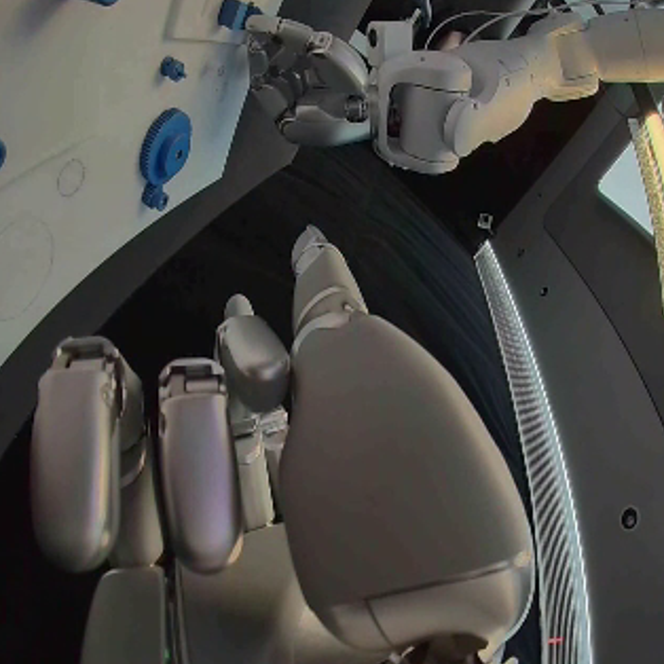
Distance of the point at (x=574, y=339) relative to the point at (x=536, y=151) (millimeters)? 1841 mm
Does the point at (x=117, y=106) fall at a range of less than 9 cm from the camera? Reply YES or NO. NO
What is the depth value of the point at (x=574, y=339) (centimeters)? 151.7 cm
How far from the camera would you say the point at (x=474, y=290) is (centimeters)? 237.4 cm
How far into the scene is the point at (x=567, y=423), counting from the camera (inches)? 52.4 in
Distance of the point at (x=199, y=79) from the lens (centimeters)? 21.5 cm
